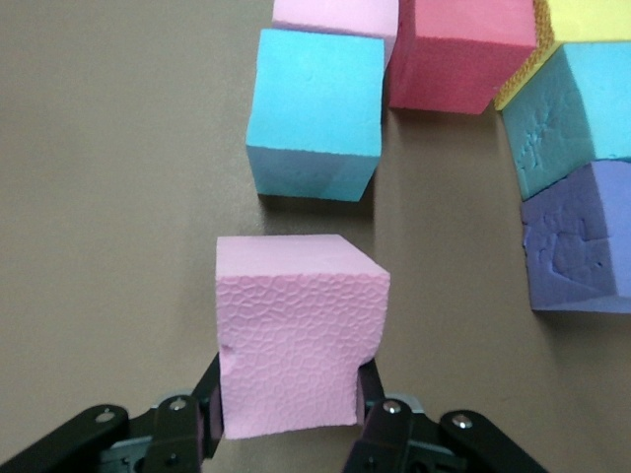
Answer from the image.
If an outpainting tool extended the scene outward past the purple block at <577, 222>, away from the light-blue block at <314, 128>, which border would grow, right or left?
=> right
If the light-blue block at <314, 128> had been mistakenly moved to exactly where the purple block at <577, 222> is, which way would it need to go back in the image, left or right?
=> left
